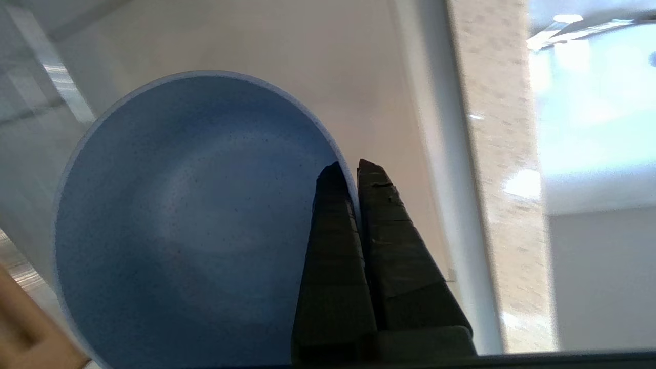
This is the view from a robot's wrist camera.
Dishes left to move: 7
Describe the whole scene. A round blue dish with faint speckles fills much of the left side, and two black gripper fingers straddle its edge. To the right are a pale strip and a speckled beige edge, with a bright, shiny area beyond. Part of a brown object shows in the lower left corner.
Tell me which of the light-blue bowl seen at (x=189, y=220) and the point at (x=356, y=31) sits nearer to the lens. the light-blue bowl seen at (x=189, y=220)
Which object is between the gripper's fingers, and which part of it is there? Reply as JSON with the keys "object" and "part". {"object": "blue bowl", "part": "rim"}
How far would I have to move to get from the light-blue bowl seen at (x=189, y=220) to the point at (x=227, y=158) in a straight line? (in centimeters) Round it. 3cm
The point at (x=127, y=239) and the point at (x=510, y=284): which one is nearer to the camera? the point at (x=127, y=239)
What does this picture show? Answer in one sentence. A black two-fingered gripper has its fingers at the rim of a round blue bowl, seen from above.
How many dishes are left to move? 7 dishes
